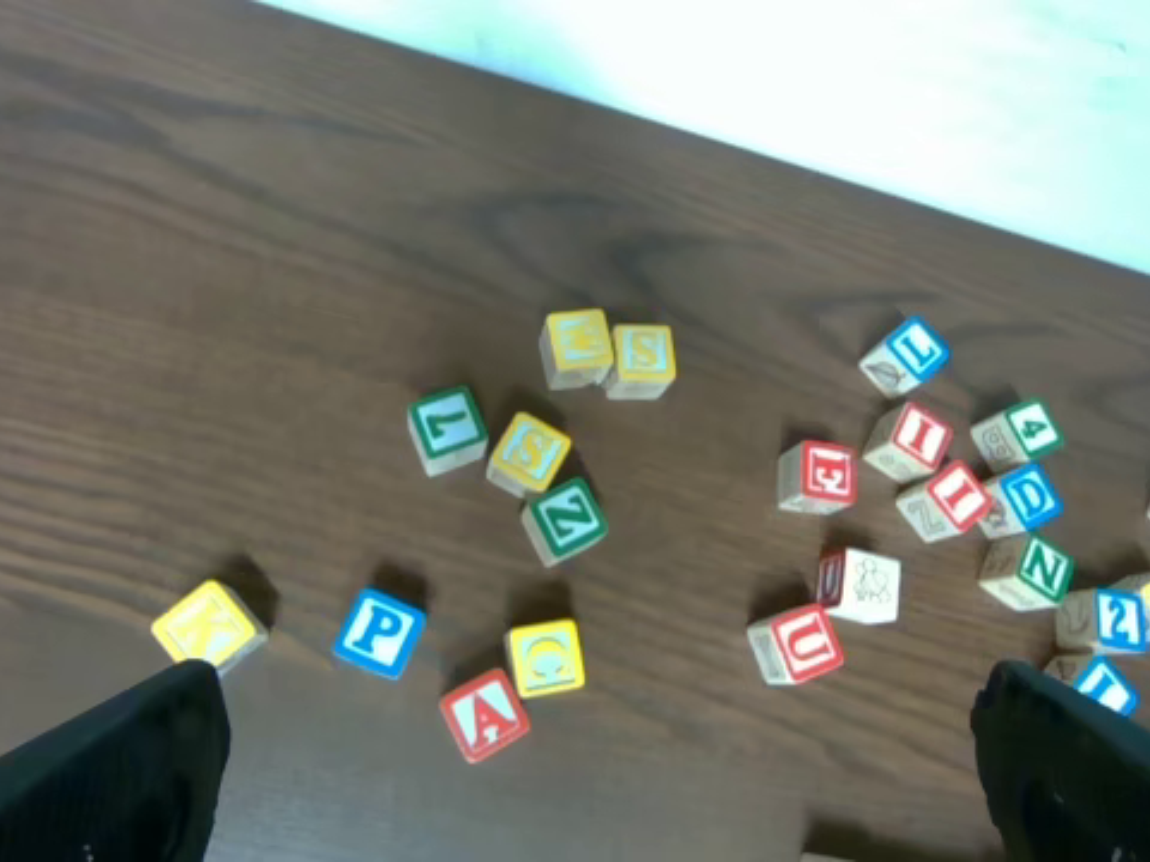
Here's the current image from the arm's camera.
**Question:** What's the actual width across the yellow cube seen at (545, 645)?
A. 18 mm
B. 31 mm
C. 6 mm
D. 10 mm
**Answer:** B

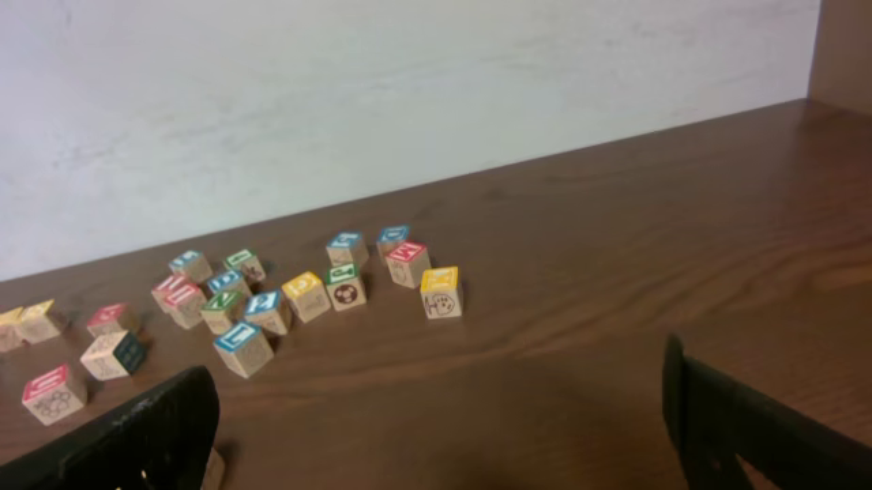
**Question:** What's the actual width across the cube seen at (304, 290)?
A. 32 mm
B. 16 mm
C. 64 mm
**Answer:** A

